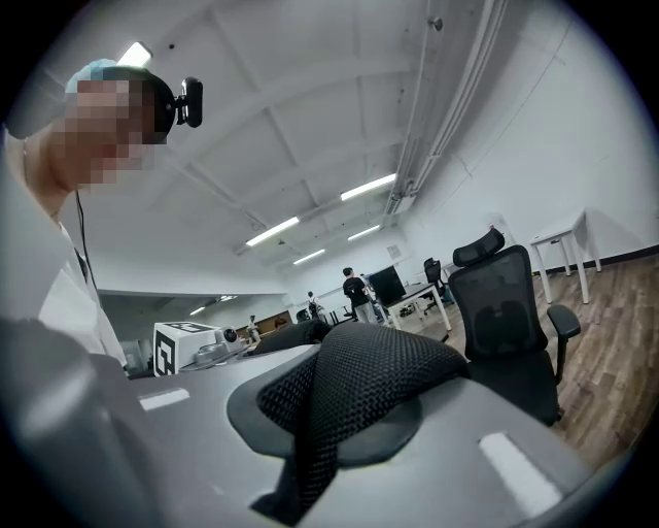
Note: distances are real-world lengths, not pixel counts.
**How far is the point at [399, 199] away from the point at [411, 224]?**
The estimated distance from the point at [411, 224] to the point at [399, 199] is 1.62 metres.

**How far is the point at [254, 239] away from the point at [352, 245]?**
The estimated distance from the point at [352, 245] to the point at [254, 239] is 3.84 metres.

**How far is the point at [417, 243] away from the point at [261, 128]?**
The estimated distance from the point at [261, 128] to the point at [417, 243] is 5.80 metres.

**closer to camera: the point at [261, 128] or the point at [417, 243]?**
Looking at the point at [261, 128] and the point at [417, 243], the camera sits closer to the point at [261, 128].

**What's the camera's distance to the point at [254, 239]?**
The z-distance from the camera to the point at [254, 239] is 3.03 metres.

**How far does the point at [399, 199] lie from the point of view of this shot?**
Along the camera's viewing axis, the point at [399, 199] is 4.07 metres out.

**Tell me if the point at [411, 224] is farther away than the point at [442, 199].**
Yes.

